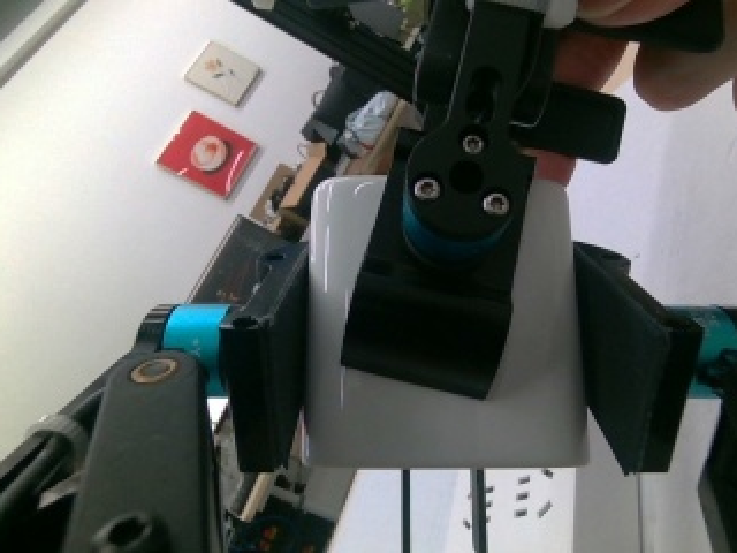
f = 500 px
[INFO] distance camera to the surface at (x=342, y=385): 0.08 metres
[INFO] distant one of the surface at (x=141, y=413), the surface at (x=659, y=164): the surface at (x=659, y=164)
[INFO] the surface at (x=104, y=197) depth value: 3.23 metres
